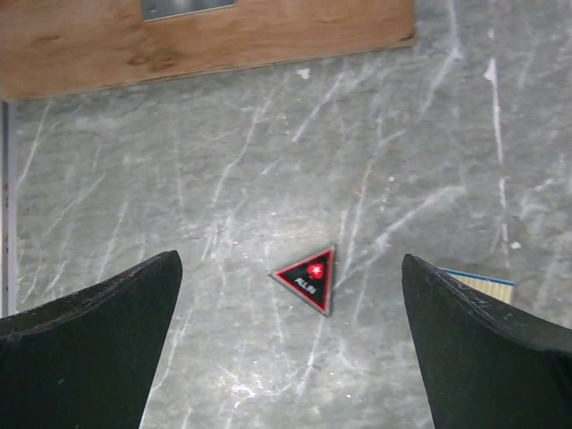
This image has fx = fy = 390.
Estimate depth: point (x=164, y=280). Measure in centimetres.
13.5 centimetres

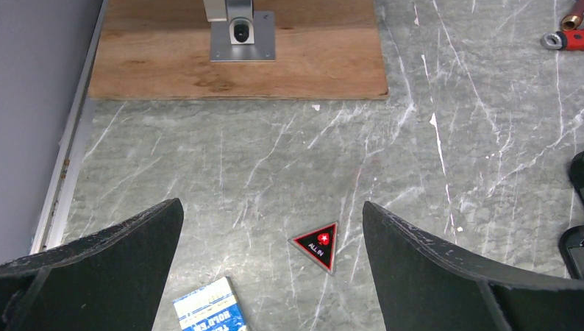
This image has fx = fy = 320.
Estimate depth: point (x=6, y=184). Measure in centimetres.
37.4 centimetres

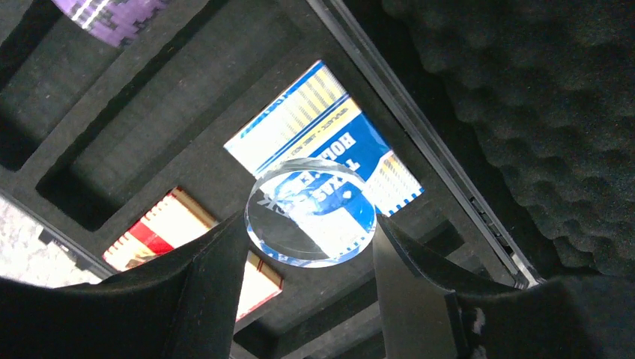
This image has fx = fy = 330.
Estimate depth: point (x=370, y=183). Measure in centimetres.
17.6 centimetres

